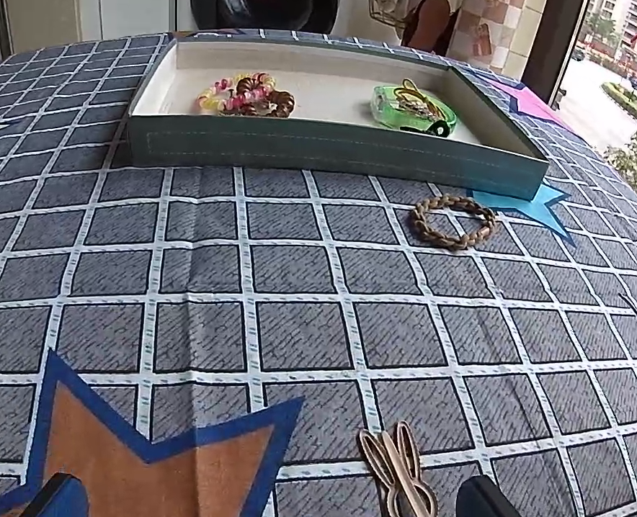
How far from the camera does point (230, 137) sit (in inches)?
10.38

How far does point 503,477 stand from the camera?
0.150 metres

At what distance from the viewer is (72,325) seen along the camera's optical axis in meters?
0.169

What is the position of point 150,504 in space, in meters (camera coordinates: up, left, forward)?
(-0.079, 0.055, 0.122)

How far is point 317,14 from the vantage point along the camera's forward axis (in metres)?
1.250

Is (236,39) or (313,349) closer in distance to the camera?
(313,349)

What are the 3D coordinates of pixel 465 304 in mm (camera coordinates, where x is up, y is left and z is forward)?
(-21, -75, 217)

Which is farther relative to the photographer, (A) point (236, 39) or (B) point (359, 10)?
(B) point (359, 10)

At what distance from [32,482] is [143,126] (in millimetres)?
206

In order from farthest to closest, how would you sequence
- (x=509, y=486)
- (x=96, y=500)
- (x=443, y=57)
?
(x=443, y=57), (x=509, y=486), (x=96, y=500)

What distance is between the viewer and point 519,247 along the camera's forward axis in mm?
269

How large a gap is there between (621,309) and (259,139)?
257mm

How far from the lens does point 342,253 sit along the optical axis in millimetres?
229

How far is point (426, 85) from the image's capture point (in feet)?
1.519

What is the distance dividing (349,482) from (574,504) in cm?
10.2

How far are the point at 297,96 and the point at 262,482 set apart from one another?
32.9 centimetres

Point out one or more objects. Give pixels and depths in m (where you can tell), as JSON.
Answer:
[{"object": "shallow teal box", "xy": [339, 150], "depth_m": 0.280}, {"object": "braided brown bracelet", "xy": [455, 222]}]

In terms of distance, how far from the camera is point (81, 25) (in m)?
1.039
